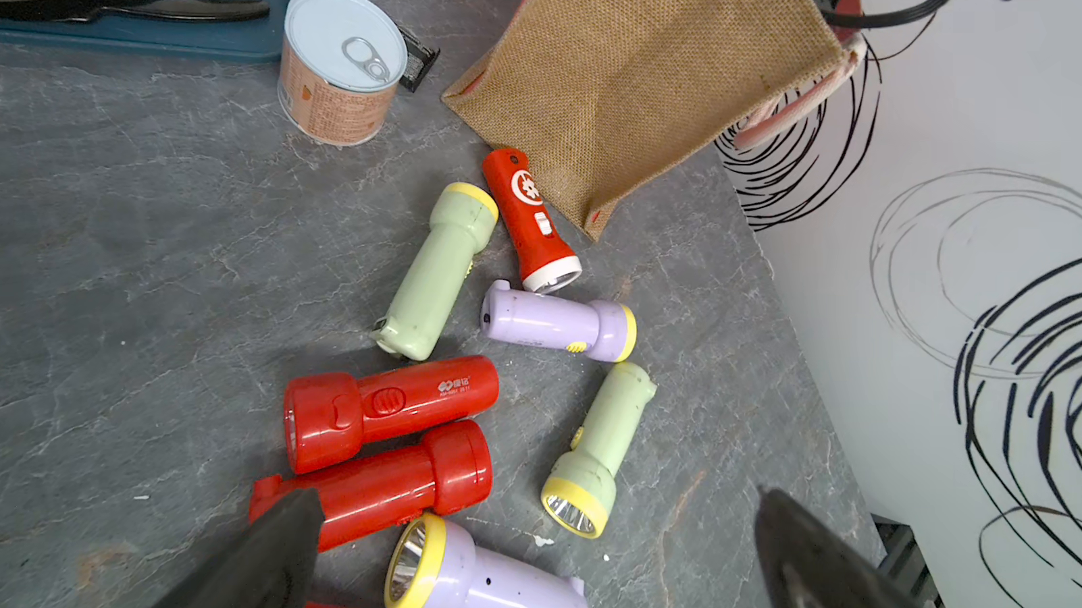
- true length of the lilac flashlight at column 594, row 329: 12.3 cm
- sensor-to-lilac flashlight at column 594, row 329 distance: 34.8 cm
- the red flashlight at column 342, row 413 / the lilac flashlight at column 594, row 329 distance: 18.5 cm
